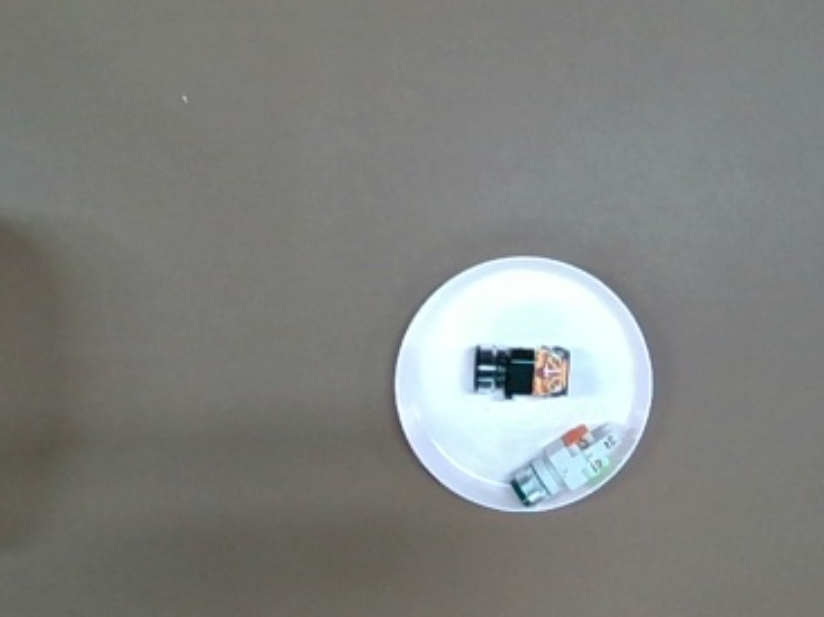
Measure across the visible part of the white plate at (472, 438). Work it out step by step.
Real size ~ 18.6 cm
Edges: (396, 384), (652, 384)
Size in pixels = 652 - 396 = 256 px
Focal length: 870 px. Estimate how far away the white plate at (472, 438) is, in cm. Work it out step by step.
Distance from the camera = focal length * real size / size in pixels = 870 * 18.6 / 256 = 63.2 cm
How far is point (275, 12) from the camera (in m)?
0.623
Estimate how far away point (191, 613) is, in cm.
66.6
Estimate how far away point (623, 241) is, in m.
0.632
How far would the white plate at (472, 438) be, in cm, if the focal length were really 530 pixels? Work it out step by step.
Distance from the camera = focal length * real size / size in pixels = 530 * 18.6 / 256 = 38.5 cm
